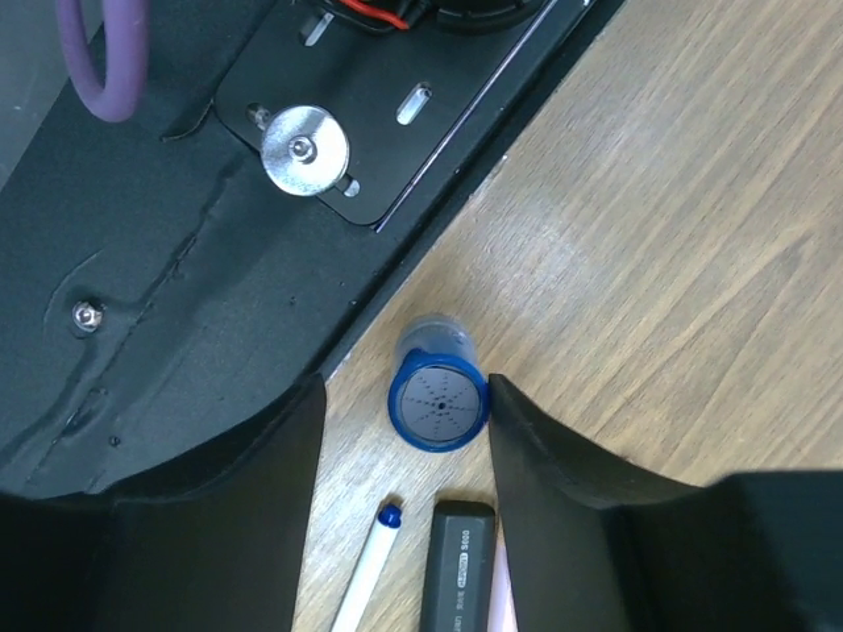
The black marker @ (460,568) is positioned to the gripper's right.
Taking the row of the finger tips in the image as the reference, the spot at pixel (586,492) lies below it.
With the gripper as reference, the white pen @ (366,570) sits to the left.
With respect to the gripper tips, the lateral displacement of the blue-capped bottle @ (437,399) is 9 millimeters right.
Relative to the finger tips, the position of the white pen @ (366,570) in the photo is lower.
